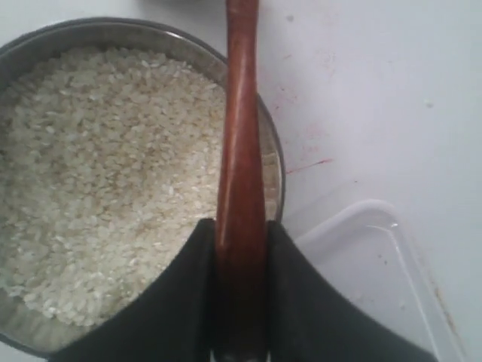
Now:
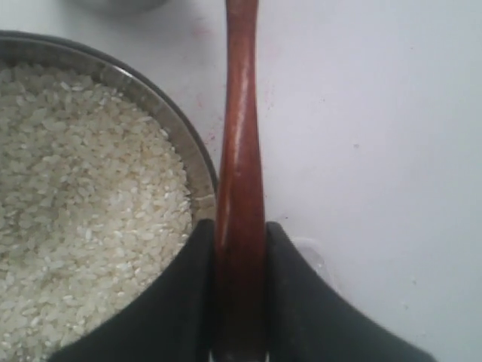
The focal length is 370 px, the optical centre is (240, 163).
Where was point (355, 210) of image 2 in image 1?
[429, 171]
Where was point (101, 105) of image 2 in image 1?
[175, 78]
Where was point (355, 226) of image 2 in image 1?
[430, 188]
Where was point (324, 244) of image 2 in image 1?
[397, 206]
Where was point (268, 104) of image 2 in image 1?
[329, 71]
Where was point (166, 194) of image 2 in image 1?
hidden
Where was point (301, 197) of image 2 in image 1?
[369, 160]
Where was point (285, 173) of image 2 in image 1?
[351, 136]
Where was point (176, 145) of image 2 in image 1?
hidden
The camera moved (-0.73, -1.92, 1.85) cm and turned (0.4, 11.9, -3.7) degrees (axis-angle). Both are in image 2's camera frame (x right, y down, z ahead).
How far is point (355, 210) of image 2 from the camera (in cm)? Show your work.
In image 1: (429, 171)
Lens distortion: small
Without the rotation = (429, 171) rotated by (-0.4, -11.9, 3.7) degrees = (339, 182)
Disparity in y = 182 - 210 = -28 px
Pixels from centre = 182 - 163 = 19 px
Depth = (focal length * move down - pixels from centre * move ahead) / disparity = (370 * (-1.92) - 19 * 1.85) / (-28) = (-710.4 - 35.15) / (-28) = -745.55 / (-28) = 26.6 cm
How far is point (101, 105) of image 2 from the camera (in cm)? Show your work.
In image 1: (175, 78)
Lens distortion: small
Without the rotation = (175, 78) rotated by (-0.4, -11.9, 3.7) degrees = (98, 69)
Disparity in y = 69 - 105 = -36 px
Pixels from centre = 69 - 163 = -94 px
Depth = (focal length * move down - pixels from centre * move ahead) / disparity = (370 * (-1.92) - (-94) * 1.85) / (-36) = (-710.4 - (-173.9)) / (-36) = -536.5 / (-36) = 14.9 cm
